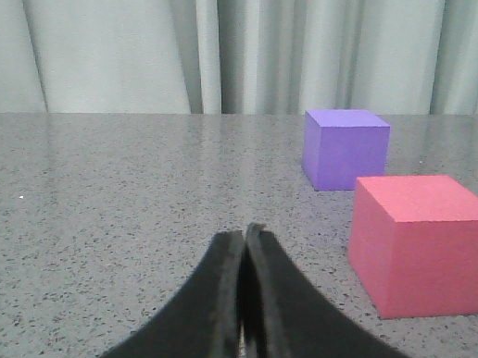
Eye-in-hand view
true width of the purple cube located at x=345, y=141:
3.0 inches.
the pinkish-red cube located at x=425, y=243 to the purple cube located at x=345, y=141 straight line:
6.6 inches.
